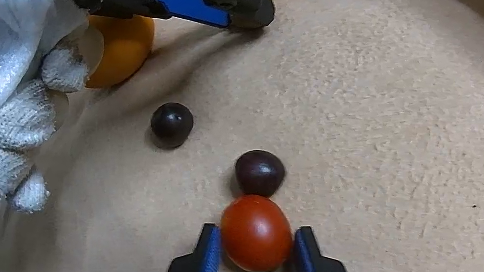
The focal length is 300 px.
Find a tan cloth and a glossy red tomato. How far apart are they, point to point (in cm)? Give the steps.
Tan cloth: pixel (458, 154), depth ≈ 11.8 cm
Glossy red tomato: pixel (255, 230), depth ≈ 11.4 cm
Gap across the image ≈ 10.2 cm
Depth gap = 11.8 − 11.4 = 0.4 cm
Straight-line distance = √(gap across the image² + depth gap²) = √(10.2² + 0.4²) = 10.2 cm
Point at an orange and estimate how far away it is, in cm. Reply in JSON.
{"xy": [127, 37], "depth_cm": 17.3}
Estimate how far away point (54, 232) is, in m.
0.177
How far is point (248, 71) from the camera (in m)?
0.168
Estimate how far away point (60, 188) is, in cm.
18.7
